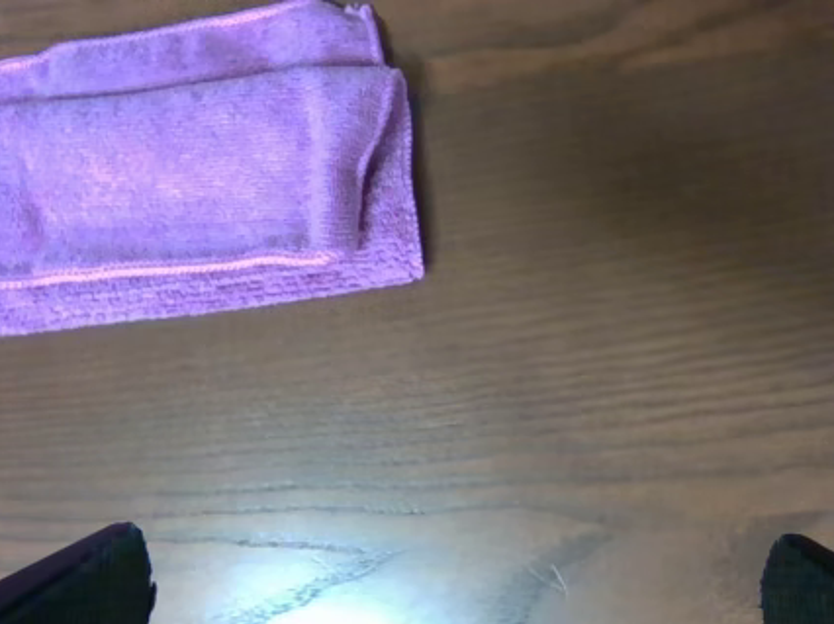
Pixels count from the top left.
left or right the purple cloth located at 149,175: Left
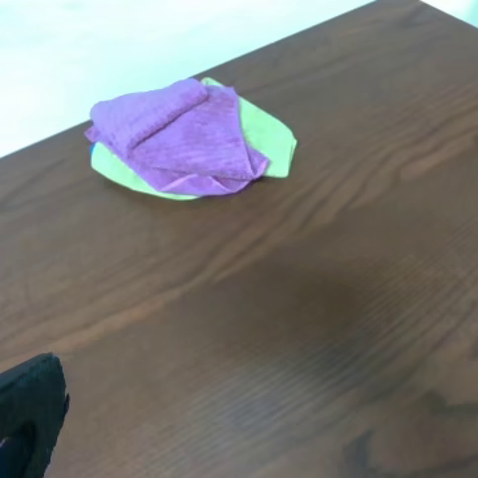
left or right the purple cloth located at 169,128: Left
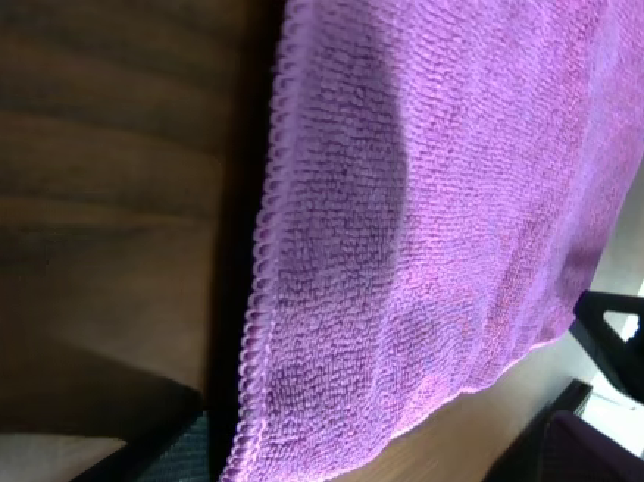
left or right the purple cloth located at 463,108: Right
